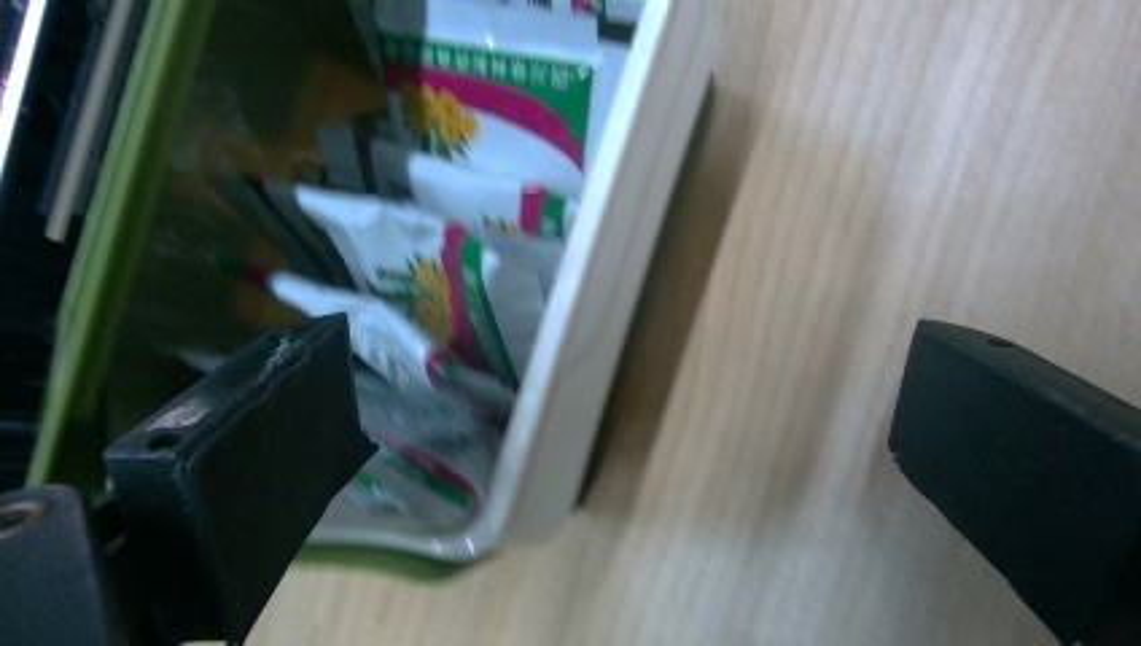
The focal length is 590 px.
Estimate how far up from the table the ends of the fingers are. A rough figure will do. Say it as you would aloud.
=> fifty-two millimetres
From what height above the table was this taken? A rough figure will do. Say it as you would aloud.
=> one hundred thirty-seven millimetres
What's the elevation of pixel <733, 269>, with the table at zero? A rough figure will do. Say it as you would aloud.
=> zero millimetres
